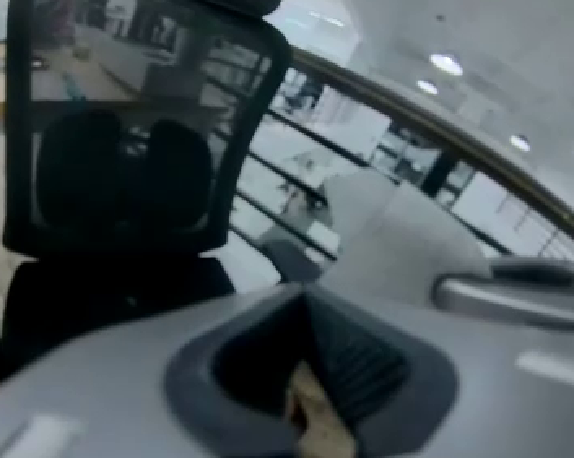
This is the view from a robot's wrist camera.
the camera and the chair located at column 127, row 122 less than 0.25 metres apart? Answer yes or no.
no
Which is further off, the spot at pixel column 519, row 69 or the spot at pixel column 478, row 314?
Farther: the spot at pixel column 519, row 69
Find the depth of the spot at pixel column 365, row 142. Give it in m.
Approximately 4.88 metres.
Calculate the distance from the spot at pixel column 519, row 69 to the chair located at column 127, row 122. Give it in m.
About 5.41 metres, straight-line.
How much farther from the viewer is the spot at pixel column 329, row 46 than the spot at pixel column 278, row 294? Give it in m.
That's about 3.87 metres.
